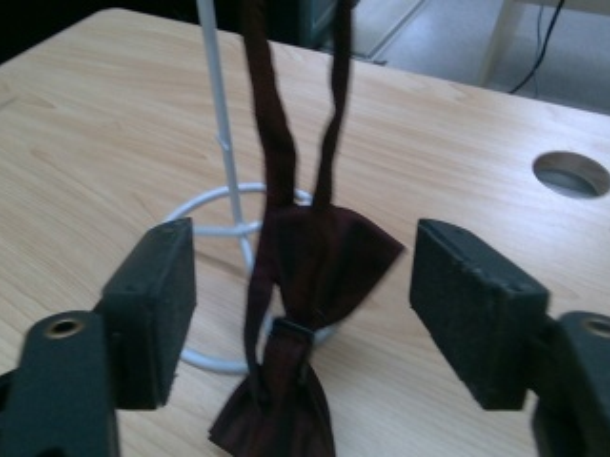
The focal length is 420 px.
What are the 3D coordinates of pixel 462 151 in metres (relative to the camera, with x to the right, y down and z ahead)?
(0.119, -0.059, 0.326)

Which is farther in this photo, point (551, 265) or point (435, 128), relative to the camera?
point (435, 128)

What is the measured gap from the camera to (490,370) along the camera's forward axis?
0.250ft

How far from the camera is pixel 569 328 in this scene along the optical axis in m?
0.069

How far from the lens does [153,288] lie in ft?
0.225

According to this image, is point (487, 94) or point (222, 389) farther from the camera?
point (487, 94)

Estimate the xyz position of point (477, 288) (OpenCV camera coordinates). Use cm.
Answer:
(3.1, 1.1, 7.9)

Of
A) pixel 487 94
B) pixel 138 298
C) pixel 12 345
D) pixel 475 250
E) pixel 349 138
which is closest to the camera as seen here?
pixel 138 298

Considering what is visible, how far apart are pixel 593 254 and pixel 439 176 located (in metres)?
0.104

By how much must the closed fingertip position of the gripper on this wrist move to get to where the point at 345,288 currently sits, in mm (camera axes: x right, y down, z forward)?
(17, 18, 61)

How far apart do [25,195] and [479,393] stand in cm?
33.5

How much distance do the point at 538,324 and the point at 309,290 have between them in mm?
92

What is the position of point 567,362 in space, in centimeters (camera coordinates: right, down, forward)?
(3.9, 2.0, 6.5)

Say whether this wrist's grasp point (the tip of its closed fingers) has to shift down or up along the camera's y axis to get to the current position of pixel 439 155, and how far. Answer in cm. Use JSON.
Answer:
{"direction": "up", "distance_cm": 6.2}

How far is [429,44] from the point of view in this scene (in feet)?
5.675

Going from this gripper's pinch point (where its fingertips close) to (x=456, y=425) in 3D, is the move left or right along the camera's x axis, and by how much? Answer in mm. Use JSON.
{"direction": "right", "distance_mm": 70}

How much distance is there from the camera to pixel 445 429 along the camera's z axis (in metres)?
0.197

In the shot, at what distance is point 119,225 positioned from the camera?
279mm

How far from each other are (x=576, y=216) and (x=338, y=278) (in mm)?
199

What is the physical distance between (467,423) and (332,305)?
0.091m

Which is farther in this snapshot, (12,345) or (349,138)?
(349,138)

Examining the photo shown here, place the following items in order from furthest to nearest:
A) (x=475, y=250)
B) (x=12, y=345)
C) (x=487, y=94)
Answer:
(x=487, y=94), (x=12, y=345), (x=475, y=250)

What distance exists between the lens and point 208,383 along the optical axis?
210mm

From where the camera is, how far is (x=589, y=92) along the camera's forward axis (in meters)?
1.482

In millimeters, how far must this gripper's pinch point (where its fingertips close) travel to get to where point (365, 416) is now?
125

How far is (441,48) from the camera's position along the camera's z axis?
5.587 feet
